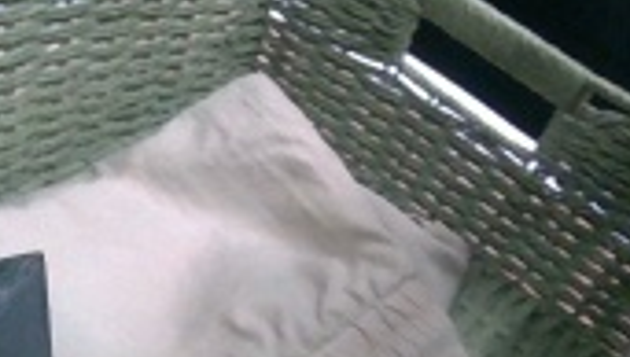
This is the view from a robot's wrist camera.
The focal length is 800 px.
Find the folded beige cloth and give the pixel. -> 226,322
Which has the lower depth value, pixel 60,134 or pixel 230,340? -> Pixel 230,340
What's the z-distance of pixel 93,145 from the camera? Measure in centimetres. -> 39.3cm
